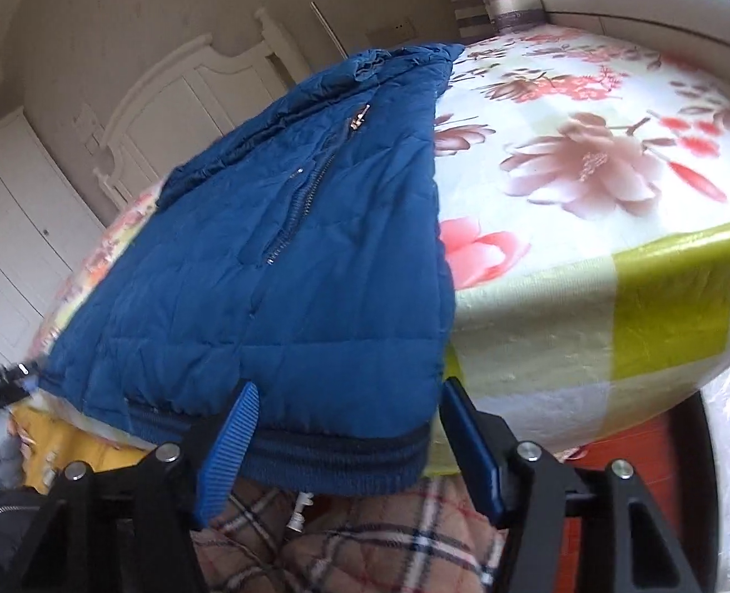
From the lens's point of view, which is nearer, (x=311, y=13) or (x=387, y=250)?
(x=387, y=250)

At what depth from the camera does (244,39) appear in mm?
1079

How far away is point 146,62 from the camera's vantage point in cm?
114.8

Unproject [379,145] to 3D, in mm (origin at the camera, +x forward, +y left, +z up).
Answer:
(172, -8, 80)

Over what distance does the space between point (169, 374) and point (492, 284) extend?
14.3 centimetres

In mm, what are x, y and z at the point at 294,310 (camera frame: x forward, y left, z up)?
(121, 25, -5)

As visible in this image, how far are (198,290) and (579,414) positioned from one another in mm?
182

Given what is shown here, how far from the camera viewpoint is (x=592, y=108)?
0.145m

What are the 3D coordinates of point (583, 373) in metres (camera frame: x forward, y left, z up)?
(0.105, -0.079, -0.027)

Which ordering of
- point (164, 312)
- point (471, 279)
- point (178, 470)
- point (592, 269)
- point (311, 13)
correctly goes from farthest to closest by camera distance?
point (311, 13) > point (164, 312) > point (471, 279) > point (592, 269) > point (178, 470)

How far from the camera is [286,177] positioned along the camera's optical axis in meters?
0.219

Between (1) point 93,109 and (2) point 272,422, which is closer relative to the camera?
(2) point 272,422

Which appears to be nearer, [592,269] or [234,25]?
[592,269]

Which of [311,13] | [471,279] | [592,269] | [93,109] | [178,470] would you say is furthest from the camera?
[93,109]

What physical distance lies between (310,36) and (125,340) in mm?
1367

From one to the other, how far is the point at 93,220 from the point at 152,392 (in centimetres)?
273.7

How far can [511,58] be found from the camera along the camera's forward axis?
0.953 feet

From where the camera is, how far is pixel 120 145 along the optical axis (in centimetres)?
150.2

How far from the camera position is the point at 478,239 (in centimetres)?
11.8

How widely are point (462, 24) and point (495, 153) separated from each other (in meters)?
0.960

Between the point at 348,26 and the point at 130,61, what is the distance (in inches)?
45.01

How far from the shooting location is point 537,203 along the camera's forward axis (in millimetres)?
115

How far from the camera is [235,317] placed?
13.5 centimetres
